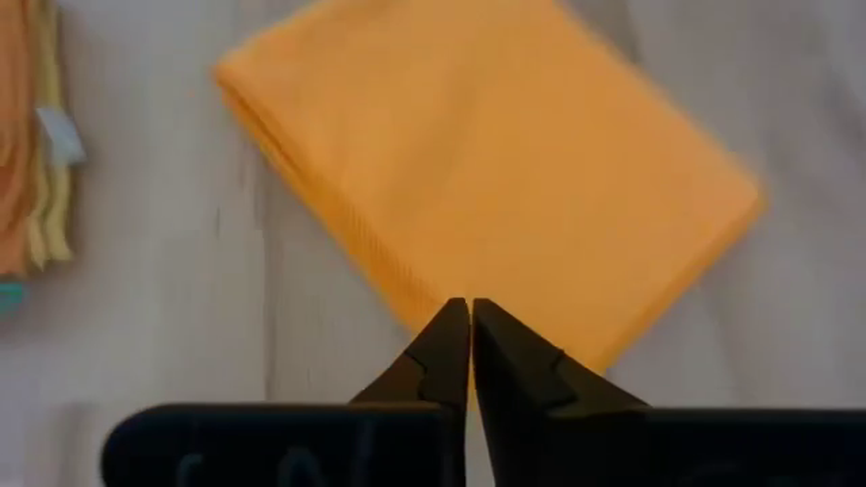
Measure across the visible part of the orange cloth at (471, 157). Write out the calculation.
Physical span ≈ 14.8 cm
Edges: (361, 266), (593, 37)
Span in pixels = √((593 - 361)² + (266 - 37)²) = 326 px
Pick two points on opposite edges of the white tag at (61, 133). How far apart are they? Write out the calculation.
Physical span ≈ 2.5 cm
Edges: (54, 108), (70, 164)
Span in pixels = √((70 - 54)² + (164 - 108)²) = 58 px
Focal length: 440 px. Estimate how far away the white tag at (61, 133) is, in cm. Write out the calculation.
Depth = focal length · physical span / span in pixels = 440 · 2.5 / 58 = 19.0 cm
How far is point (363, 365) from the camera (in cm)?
17.7
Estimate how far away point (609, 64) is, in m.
0.198
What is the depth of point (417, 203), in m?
0.176
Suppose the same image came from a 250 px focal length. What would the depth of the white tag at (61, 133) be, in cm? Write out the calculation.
Depth = focal length · physical span / span in pixels = 250 · 2.5 / 58 = 10.8 cm
